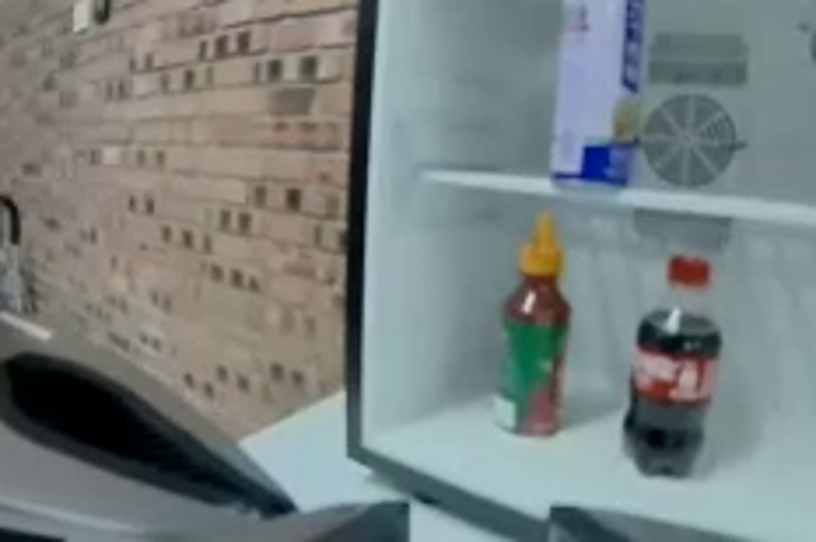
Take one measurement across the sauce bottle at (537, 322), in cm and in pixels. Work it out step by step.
Physical span: about 17.2 cm
Edge pixels: (537, 222), (537, 435)
Apparent span = 435 - 222 = 213 px
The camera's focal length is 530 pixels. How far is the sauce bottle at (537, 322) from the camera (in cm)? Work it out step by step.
Depth = focal length * physical span / apparent span = 530 * 17.2 / 213 = 42.8 cm
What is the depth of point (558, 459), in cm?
39.2
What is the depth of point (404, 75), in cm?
37.3
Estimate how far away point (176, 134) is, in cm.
112.6
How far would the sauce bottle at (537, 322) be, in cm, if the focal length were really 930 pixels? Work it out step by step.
Depth = focal length * physical span / apparent span = 930 * 17.2 / 213 = 75.1 cm
